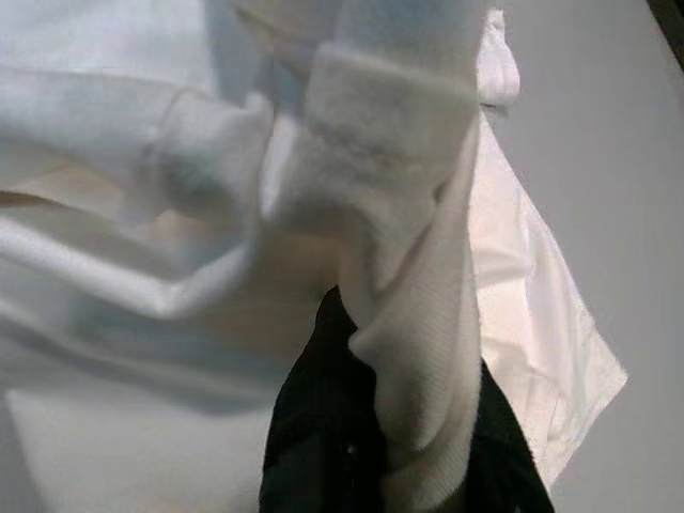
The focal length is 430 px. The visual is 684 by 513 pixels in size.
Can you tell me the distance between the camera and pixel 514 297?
244mm

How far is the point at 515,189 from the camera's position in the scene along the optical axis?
0.902 ft

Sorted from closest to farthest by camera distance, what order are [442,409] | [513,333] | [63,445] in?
1. [442,409]
2. [63,445]
3. [513,333]

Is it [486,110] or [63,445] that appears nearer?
[63,445]

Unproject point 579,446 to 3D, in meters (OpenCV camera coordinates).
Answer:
(0.143, 0.115, 0.256)

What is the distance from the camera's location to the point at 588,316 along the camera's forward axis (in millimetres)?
281

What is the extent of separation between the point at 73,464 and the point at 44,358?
3.4 cm

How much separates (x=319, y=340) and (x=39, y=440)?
0.116 metres

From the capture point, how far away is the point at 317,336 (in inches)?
2.69

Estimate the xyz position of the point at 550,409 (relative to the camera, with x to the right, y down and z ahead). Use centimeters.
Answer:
(11.7, 8.7, 23.8)

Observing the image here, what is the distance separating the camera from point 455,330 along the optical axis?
2.29 inches

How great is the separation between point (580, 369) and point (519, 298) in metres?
0.065

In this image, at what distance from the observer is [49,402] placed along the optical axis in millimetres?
132

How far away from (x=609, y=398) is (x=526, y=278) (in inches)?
3.96

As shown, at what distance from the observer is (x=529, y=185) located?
11.71 inches

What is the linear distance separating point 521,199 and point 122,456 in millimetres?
250

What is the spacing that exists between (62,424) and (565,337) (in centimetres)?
25.8

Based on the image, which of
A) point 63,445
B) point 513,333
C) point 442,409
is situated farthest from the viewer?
point 513,333

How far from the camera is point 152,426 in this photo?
139 millimetres

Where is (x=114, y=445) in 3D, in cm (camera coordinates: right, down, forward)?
(-7.1, 6.1, 13.7)

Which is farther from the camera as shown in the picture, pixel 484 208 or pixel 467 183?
pixel 484 208

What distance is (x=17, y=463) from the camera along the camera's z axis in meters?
0.127

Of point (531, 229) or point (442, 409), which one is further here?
point (531, 229)
